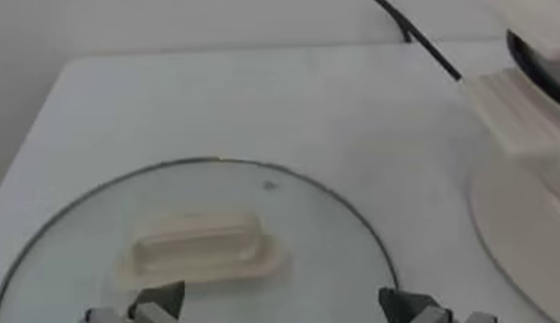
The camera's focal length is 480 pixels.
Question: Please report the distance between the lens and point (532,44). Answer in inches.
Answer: 9.2

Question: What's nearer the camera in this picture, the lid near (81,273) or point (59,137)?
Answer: lid near (81,273)

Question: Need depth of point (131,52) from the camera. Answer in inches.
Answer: 24.3

